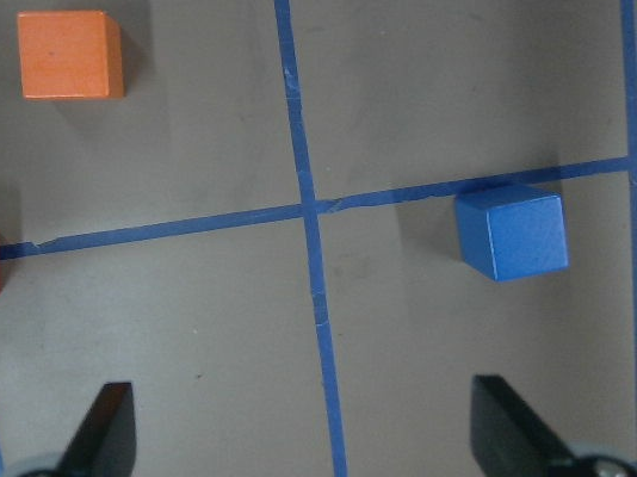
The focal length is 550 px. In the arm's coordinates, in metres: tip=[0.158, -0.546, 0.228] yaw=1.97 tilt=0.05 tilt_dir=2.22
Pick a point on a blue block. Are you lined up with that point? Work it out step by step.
Blue block: pixel (511, 227)
Going straight down, the gripper lands at: (259, 249)
Offset right in the image ≈ 0.153 m
Offset up in the image ≈ 0.019 m
Image right, in the arm's axes = (cos(yaw), sin(yaw)) = (cos(1.97), sin(1.97)) = (-0.389, 0.921)
Image up, in the arm's axes = (-sin(yaw), cos(yaw)) = (-0.921, -0.389)
Move = offset right × image right + offset up × image up = 0.153 × (-0.389, 0.921) + 0.019 × (-0.921, -0.389) = (-0.077, 0.134) m
Goal = tip + move = (0.158, -0.546) + (-0.077, 0.134) = (0.081, -0.412) m
Distance to move = √((-0.077)² + 0.134²) = 0.155 m
Lined up (within 0.02 m)? 0.155 ≥ 0.02, so no
